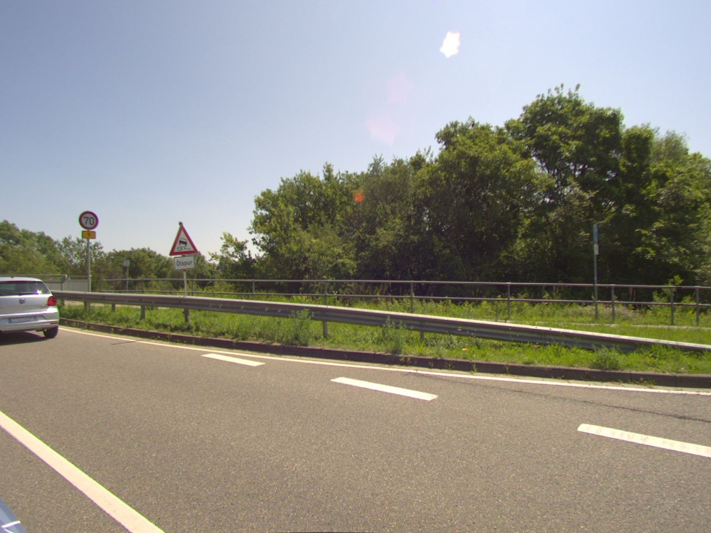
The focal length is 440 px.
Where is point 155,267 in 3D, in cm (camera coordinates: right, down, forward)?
(-3568, 22, 7700)

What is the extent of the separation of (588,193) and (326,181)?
17.1m

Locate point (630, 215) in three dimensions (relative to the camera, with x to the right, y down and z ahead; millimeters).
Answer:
(13606, -2458, 22957)

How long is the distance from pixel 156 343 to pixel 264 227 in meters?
21.1

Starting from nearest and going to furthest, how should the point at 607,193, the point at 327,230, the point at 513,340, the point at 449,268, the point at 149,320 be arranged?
the point at 513,340 < the point at 149,320 < the point at 449,268 < the point at 607,193 < the point at 327,230

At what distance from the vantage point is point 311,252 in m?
26.4

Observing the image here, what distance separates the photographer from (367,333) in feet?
30.6

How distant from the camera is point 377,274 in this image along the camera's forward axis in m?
24.8

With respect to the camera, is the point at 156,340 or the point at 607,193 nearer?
the point at 156,340

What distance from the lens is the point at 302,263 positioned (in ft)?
82.6

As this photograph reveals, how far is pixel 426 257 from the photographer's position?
2267 cm

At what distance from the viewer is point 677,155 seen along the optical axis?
2847 centimetres

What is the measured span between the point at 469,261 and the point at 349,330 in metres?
17.2

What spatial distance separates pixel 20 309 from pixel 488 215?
1927 cm

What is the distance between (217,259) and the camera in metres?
31.1

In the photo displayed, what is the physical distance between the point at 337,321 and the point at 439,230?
56.1 ft

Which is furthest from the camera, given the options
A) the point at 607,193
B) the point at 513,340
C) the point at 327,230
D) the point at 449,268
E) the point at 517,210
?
the point at 327,230

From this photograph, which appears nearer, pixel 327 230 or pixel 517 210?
pixel 517 210

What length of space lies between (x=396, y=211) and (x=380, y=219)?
2.89 metres

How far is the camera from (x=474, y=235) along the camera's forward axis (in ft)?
77.2

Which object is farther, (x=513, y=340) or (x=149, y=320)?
(x=149, y=320)

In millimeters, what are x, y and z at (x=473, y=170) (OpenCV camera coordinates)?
(6143, -4887, 23583)

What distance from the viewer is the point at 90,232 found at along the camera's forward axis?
13545 millimetres
